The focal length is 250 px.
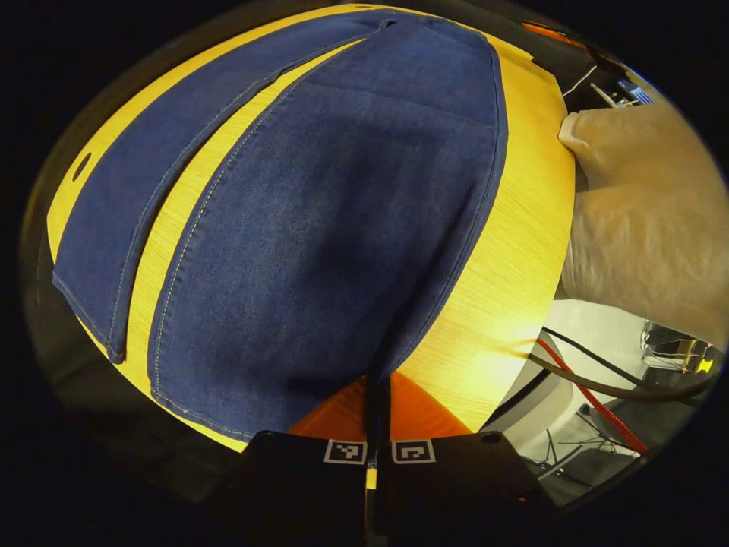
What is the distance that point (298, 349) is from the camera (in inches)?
5.18

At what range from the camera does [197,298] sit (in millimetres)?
128

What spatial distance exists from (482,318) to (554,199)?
14.3 centimetres

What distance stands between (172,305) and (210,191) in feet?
0.299

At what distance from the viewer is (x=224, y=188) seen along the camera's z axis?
0.445 ft

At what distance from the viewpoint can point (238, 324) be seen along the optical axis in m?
0.130

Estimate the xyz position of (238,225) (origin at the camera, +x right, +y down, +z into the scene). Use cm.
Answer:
(-7.9, -3.4, 13.5)

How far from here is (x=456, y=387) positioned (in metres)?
0.141

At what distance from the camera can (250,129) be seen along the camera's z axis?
5.54 inches

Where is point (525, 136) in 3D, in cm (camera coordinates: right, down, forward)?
(15.4, -15.4, 16.1)

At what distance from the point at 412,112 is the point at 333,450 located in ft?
0.772

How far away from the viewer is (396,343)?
0.439 feet

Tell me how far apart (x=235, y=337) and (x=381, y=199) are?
13.1 cm

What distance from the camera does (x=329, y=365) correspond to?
5.21 inches

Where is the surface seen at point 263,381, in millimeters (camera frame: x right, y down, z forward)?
(-64, 75, 128)

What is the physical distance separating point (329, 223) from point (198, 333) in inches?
4.59

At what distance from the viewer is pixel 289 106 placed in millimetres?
144

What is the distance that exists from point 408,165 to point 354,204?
50mm
